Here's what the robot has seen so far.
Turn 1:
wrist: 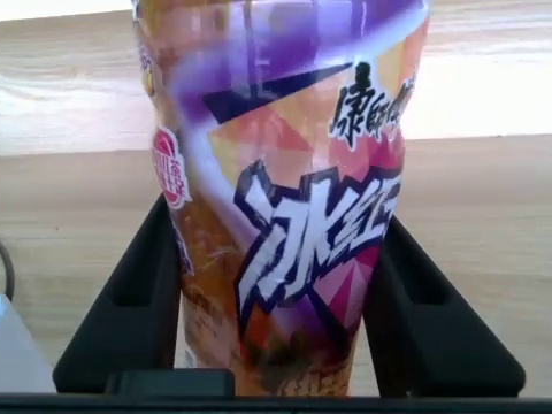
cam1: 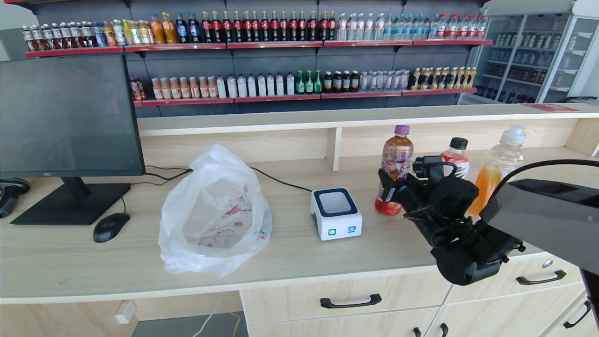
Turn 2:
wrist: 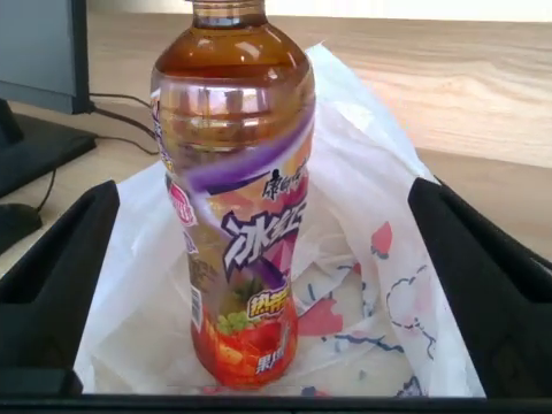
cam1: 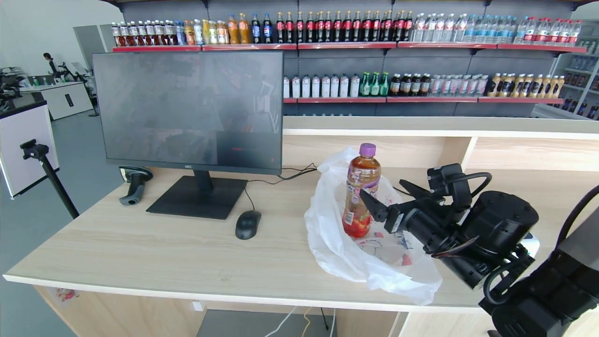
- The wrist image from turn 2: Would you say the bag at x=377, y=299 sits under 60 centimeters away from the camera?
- yep
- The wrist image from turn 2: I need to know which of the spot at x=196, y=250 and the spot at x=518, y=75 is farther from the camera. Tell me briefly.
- The spot at x=518, y=75 lies farther out.
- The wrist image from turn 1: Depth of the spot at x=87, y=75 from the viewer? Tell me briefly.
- Roughly 36.6 centimeters from the viewpoint.
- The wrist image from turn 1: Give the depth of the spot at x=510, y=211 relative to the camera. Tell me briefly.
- Close to 29.6 centimeters.
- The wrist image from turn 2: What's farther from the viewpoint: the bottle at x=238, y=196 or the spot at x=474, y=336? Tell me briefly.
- The bottle at x=238, y=196 is the farther one.
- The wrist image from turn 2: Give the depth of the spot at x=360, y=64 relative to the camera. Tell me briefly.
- Roughly 41.9 centimeters.
